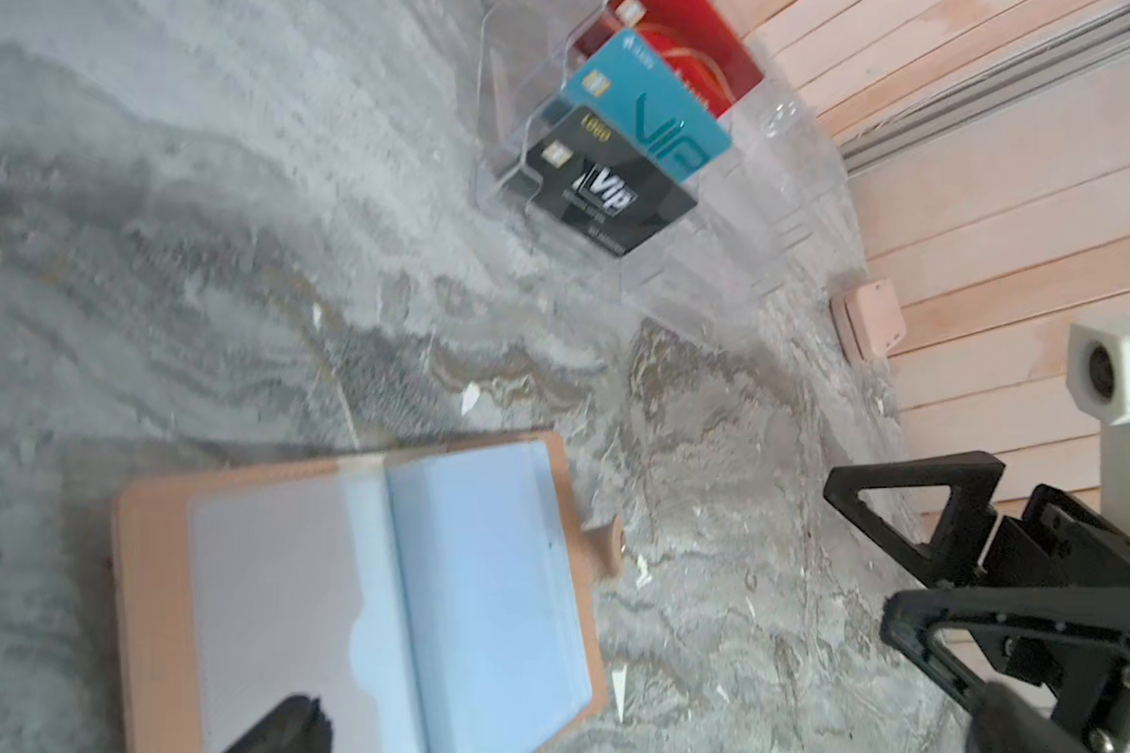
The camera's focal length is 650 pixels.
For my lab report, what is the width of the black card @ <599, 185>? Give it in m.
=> 0.05 metres
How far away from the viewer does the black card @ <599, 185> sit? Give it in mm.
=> 297 millimetres
